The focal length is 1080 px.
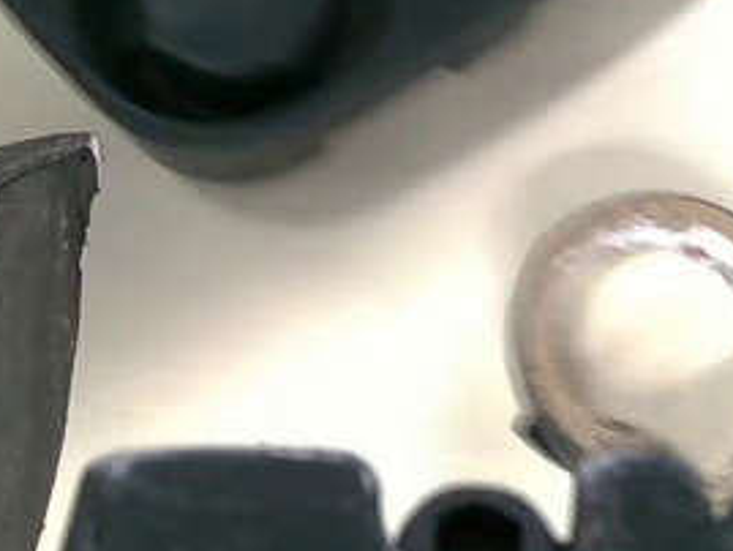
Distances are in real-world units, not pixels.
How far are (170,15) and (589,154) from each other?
0.079 m

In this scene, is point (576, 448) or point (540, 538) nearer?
point (540, 538)

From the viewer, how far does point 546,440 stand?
7.11 inches

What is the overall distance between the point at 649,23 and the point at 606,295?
0.053 metres

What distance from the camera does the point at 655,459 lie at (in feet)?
0.180

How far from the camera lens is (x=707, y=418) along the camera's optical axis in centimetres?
18.0

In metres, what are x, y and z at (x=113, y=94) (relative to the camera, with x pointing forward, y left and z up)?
(0.177, 0.042, 0.030)

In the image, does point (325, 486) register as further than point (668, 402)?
No

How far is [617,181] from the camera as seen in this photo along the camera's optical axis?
19.2 centimetres

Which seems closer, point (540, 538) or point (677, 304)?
point (540, 538)

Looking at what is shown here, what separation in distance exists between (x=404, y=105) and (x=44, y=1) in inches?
2.60

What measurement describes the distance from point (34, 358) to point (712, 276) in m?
0.132

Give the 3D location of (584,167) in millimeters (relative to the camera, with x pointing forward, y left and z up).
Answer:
(192, -39, 19)

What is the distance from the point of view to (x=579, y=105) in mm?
195

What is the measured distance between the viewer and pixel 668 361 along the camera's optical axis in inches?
7.16

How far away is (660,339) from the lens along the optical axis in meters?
0.183

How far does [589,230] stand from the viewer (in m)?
0.187

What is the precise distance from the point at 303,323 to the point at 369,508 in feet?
0.451

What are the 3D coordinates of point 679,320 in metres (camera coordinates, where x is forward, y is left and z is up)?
(0.184, -0.052, -0.007)

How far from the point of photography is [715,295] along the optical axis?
7.25 inches
